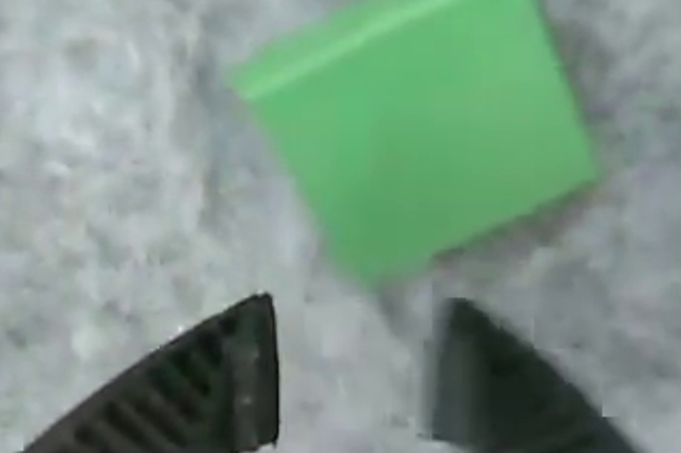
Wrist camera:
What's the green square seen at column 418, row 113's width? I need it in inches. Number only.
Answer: 1.5
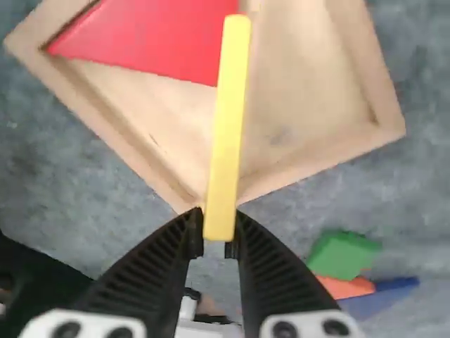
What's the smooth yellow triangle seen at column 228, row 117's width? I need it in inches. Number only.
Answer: 0.4
